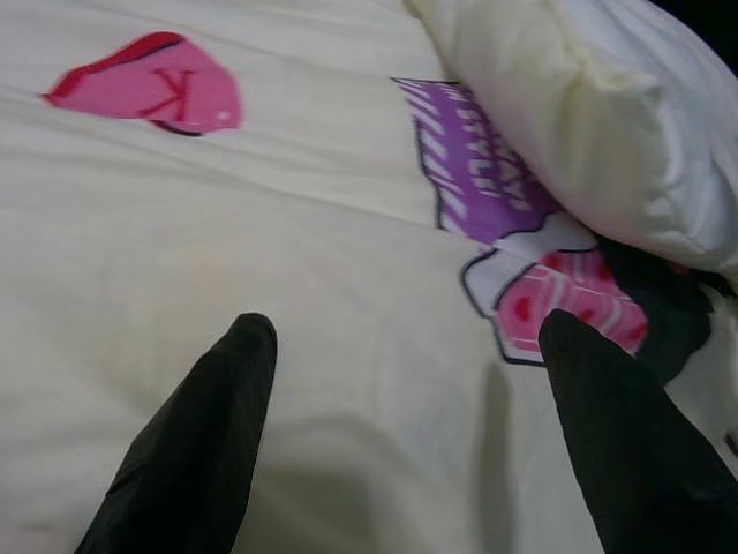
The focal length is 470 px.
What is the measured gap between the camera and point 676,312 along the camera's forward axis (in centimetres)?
22.8

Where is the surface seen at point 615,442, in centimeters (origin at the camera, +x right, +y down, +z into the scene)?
(3.8, 2.6, 7.3)

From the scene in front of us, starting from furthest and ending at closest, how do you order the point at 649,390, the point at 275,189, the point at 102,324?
the point at 275,189 → the point at 102,324 → the point at 649,390

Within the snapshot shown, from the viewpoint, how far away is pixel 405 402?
0.441ft

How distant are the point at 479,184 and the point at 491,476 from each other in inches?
4.61

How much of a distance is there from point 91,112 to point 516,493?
19.7 cm

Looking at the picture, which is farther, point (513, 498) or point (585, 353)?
point (513, 498)

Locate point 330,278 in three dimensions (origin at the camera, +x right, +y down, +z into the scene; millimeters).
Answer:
(-13, 0, 149)

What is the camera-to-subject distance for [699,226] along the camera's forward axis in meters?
0.181

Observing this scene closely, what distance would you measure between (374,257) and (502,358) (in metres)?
0.055

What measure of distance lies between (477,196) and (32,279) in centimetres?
15.6

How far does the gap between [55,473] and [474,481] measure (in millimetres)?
104

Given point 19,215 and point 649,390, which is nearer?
point 649,390

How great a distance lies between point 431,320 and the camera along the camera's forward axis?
153 mm

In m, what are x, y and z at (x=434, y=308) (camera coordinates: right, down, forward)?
(0.020, 0.010, 0.156)

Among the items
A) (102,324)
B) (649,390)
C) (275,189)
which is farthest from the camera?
(275,189)

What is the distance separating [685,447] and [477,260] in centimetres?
11.5

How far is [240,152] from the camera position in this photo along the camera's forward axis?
17.5 cm

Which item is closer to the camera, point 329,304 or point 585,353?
point 585,353

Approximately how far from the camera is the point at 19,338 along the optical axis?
4.57 inches

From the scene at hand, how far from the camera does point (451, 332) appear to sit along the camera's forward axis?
154 mm

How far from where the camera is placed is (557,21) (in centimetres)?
17.6

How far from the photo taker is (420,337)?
0.148m
